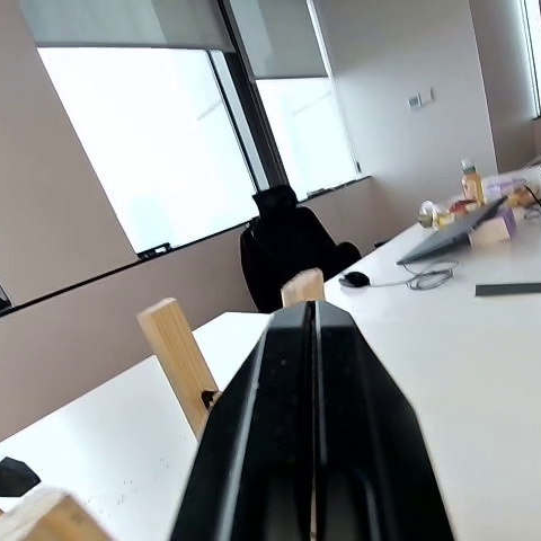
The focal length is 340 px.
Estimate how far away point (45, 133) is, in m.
1.298
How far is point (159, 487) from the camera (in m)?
0.433
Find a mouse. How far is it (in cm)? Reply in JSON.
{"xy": [355, 278], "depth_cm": 92.3}
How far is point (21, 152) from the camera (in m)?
1.247
